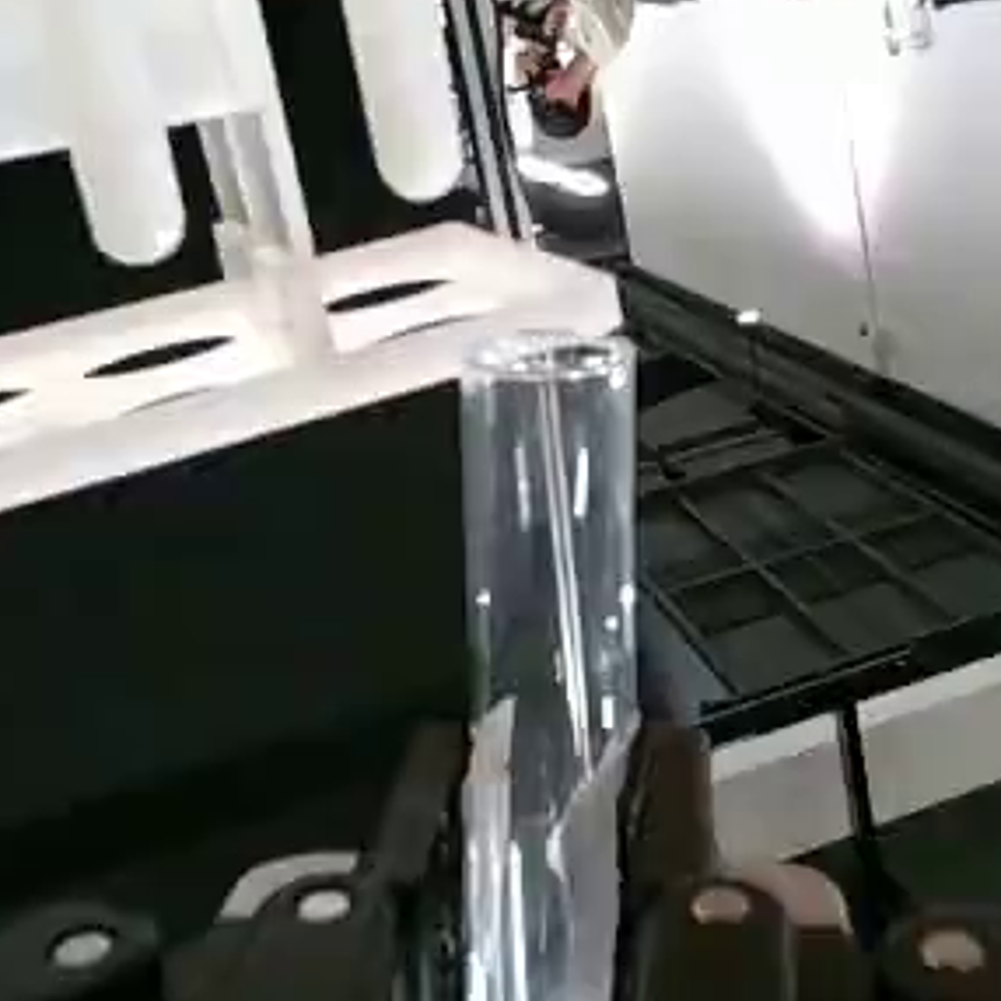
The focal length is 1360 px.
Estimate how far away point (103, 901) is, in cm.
136.0
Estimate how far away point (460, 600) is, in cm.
141.3
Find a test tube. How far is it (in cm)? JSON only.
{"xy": [547, 425], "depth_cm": 13.6}
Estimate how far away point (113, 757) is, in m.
1.337
